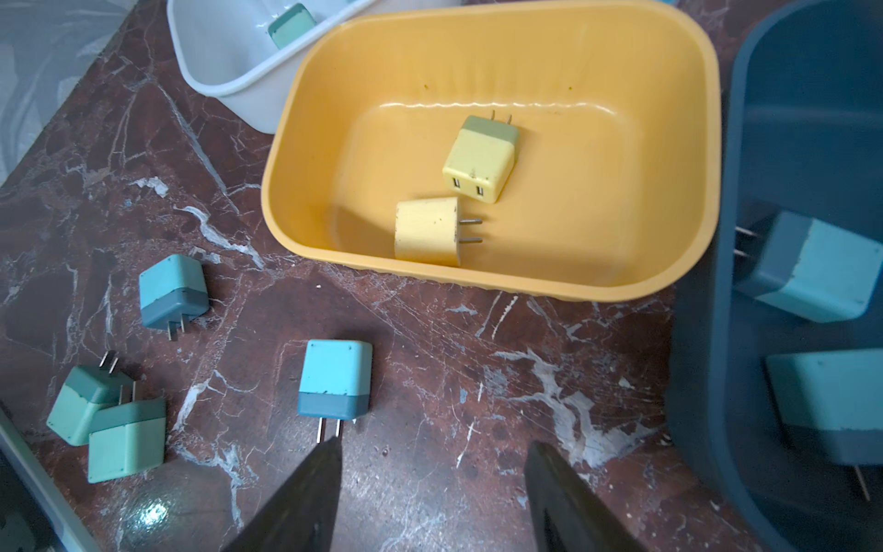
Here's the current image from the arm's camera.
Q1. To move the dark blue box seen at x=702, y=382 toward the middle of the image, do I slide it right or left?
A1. left

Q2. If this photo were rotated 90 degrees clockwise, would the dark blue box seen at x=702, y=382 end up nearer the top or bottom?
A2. bottom

